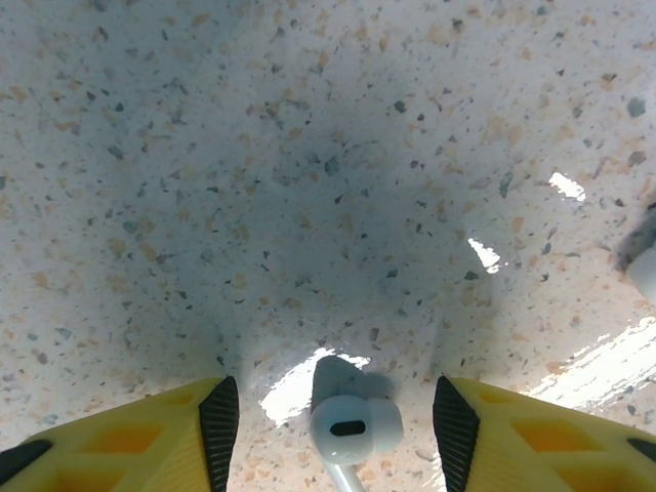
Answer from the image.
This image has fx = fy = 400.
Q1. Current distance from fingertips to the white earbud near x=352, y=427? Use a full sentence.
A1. The white earbud near x=352, y=427 lies roughly 0.7 cm from the fingertips.

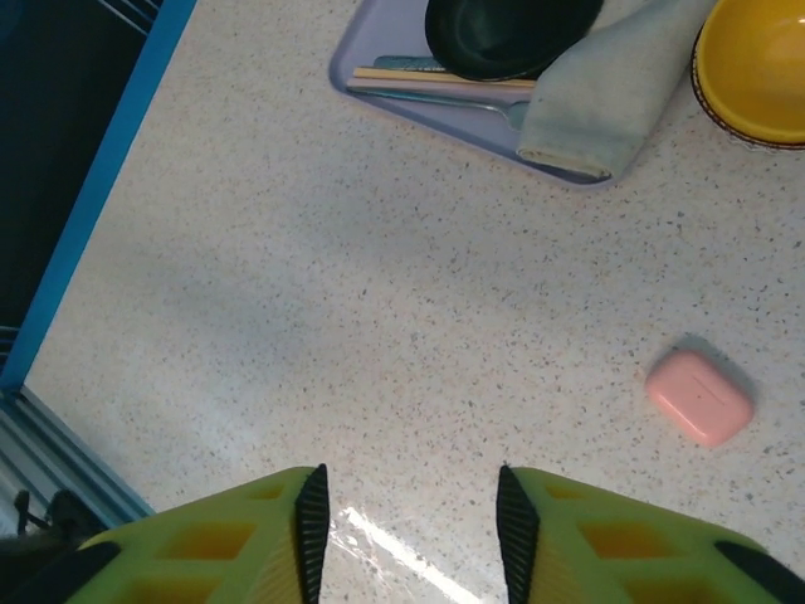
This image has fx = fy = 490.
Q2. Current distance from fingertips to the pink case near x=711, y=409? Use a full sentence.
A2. The pink case near x=711, y=409 lies roughly 28.9 cm from the fingertips.

